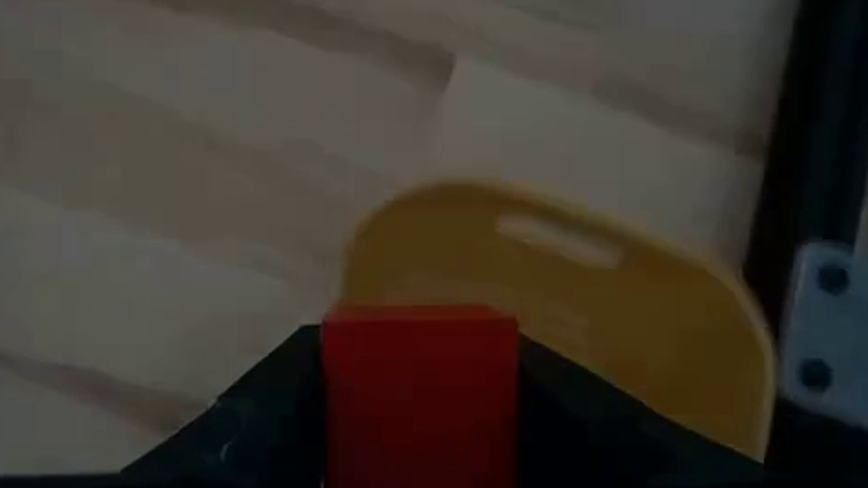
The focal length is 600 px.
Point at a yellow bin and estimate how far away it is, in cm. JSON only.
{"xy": [572, 300], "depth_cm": 17.1}
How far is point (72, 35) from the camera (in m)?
0.19
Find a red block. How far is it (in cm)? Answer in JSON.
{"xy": [421, 410], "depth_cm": 8.5}
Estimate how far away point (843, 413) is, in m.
0.17
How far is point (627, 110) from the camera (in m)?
0.21
